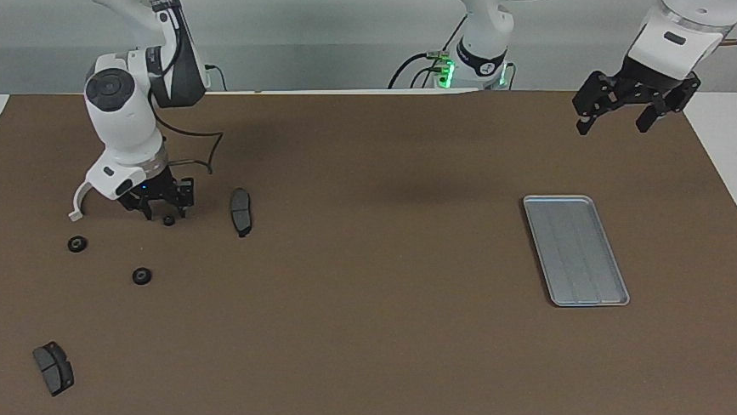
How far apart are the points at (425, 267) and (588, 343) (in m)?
0.303
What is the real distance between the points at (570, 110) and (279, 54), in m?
1.094
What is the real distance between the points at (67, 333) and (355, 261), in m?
0.518
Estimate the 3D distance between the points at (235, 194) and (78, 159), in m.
0.353
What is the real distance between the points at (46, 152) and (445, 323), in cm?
89.6
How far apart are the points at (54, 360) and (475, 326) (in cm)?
71.1
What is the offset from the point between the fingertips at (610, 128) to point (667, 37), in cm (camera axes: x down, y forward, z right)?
-7.6, -18.8, -4.0
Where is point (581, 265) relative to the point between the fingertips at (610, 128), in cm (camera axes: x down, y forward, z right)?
22.9, 21.8, 6.4
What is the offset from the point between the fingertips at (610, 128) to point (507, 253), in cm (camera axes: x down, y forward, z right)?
20.9, 23.8, -6.8
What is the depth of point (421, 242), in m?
1.012
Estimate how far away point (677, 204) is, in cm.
107.6
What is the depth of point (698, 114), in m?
1.232
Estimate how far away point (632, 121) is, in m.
1.209
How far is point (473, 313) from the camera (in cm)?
92.5
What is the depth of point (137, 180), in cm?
84.3
